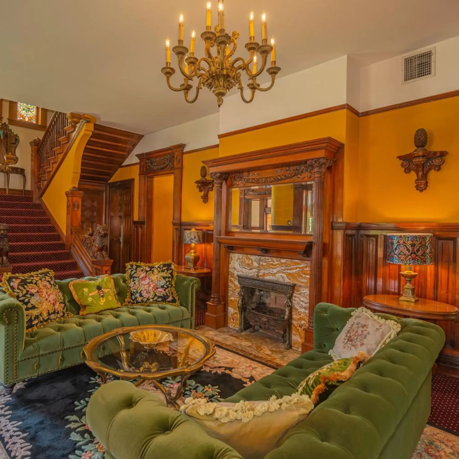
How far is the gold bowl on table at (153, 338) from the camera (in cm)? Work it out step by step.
Opposite edges: (129, 338), (172, 338)
Real size ≈ 35.2 cm
Apparent size = 172 - 129 = 43 px
Focal length ≈ 340 px
Distance from the camera = focal length · real size / apparent size = 340 · 35.2 / 43 = 278.3 cm
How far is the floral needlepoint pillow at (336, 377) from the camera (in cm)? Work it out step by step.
Opposite edges: (305, 395), (362, 351)
Real size ≈ 29.4 cm
Apparent size = √((362 - 305)² + (395 - 351)²) = 72 px
Distance from the camera = focal length · real size / apparent size = 340 · 29.4 / 72 = 138.8 cm
